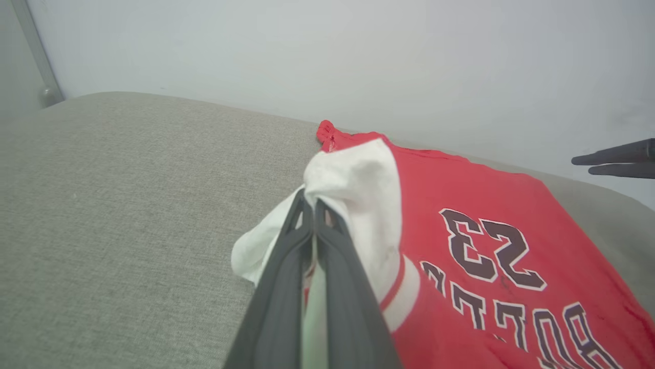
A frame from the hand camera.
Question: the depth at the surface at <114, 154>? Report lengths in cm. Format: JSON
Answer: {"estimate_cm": 25.8}

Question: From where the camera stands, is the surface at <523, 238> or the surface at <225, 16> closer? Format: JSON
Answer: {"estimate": "surface at <523, 238>"}

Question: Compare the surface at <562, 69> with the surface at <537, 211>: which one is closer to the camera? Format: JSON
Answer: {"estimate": "surface at <537, 211>"}

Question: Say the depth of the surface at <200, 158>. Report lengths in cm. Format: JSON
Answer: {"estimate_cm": 27.5}

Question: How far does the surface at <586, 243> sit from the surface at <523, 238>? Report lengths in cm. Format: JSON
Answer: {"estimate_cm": 9.1}

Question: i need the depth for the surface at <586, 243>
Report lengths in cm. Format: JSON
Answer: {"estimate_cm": 27.6}

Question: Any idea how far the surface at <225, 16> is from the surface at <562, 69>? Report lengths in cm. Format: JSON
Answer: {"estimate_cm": 72.0}

